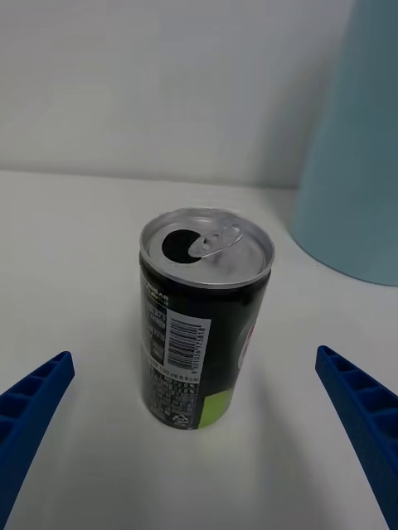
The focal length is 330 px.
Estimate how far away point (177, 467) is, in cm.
15.3
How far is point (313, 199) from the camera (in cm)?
29.0
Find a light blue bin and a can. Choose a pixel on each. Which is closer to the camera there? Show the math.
Light blue bin: pixel (357, 150), depth ~ 24.0 cm
Can: pixel (203, 319), depth ~ 11.6 cm
Depths: 11.6 < 24.0
Answer: can
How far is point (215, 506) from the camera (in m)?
0.14
